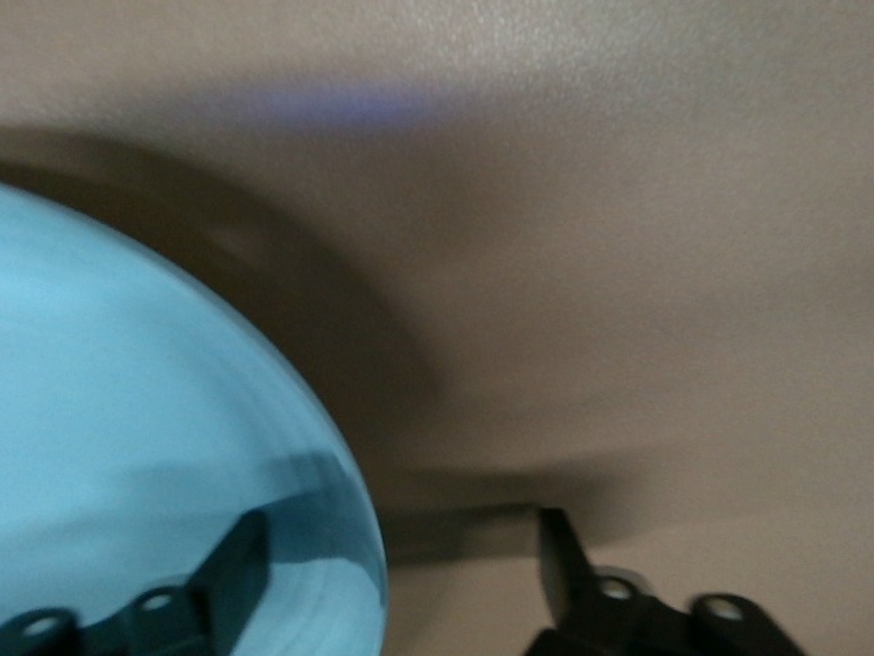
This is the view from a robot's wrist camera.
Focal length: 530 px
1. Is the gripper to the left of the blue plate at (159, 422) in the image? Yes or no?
no
